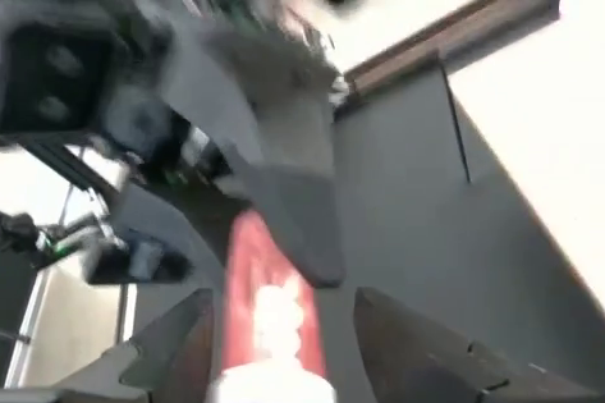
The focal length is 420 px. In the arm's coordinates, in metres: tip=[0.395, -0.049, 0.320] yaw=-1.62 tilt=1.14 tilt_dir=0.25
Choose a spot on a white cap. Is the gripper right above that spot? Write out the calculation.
White cap: at (271, 399)
Spot straight below the gripper: (283, 303)
Error right in the picture ≈ -0.003 m
Error up in the picture ≈ -0.024 m
Picture right, in the arm's axes = (cos(yaw), sin(yaw)) = (cos(-1.62), sin(-1.62)) = (-0.049, -0.999)
Picture up, in the arm's axes = (-sin(yaw), cos(yaw)) = (0.999, -0.049)
Move = error right × picture right + error up × picture up = -0.003 × (-0.049, -0.999) + (-0.024) × (0.999, -0.049) = (-0.024, 0.004) m
New position = tip + move = (0.395, -0.049) + (-0.024, 0.004) = (0.371, -0.045) m
Distance to move = √((-0.024)² + 0.004²) = 0.024 m
Lined up (within 0.02 m)? 0.024 ≥ 0.02, so no
